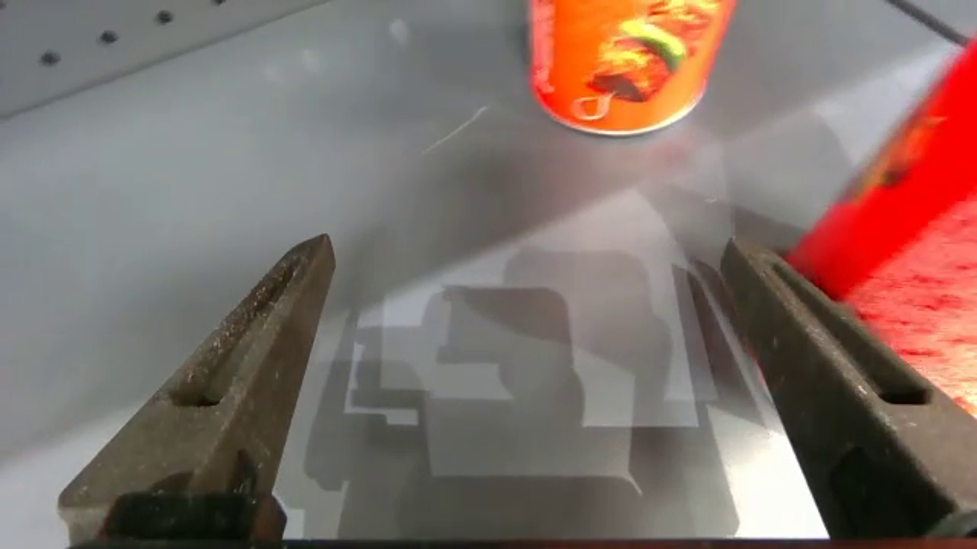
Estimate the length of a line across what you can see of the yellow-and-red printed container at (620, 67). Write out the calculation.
True span ≈ 5.9 cm
Opposite edges: (532, 67), (710, 67)
Apparent span = 710 - 532 = 178 px
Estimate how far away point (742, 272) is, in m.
0.115
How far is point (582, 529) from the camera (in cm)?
12.5
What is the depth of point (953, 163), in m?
0.079
